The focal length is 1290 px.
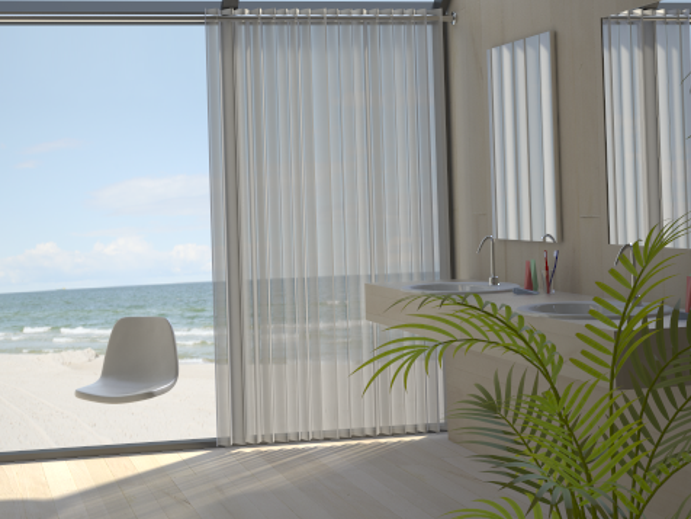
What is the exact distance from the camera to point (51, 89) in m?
15.9

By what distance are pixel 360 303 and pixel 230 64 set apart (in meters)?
1.31

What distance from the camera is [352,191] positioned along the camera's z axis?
626 cm

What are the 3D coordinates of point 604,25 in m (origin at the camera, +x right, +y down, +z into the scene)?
(0.98, -0.89, 4.96)

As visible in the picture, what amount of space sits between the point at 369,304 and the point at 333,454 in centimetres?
72

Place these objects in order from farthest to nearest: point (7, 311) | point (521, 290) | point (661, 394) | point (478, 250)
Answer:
1. point (7, 311)
2. point (478, 250)
3. point (521, 290)
4. point (661, 394)

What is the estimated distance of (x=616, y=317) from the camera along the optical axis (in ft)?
13.9

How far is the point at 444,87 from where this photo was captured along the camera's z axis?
21.3 feet

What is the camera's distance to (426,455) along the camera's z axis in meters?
5.99

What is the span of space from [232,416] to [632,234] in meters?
2.23

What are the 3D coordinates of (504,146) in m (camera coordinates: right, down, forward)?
(0.71, -0.51, 5.83)

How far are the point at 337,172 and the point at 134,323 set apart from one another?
1.23m

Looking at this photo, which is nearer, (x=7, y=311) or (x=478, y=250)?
(x=478, y=250)

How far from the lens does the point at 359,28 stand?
6235 millimetres

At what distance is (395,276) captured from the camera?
6335 mm

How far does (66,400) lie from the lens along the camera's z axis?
16102mm

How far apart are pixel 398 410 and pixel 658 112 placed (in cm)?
231

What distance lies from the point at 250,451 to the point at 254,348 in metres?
0.49

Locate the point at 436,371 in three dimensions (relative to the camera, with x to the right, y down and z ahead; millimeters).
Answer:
(437, 542, 6396)

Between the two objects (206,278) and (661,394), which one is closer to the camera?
(661,394)

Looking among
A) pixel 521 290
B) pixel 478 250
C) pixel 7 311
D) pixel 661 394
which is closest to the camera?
pixel 661 394

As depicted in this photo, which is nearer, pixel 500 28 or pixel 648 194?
pixel 648 194

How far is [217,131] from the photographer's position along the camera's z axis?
6.04 metres
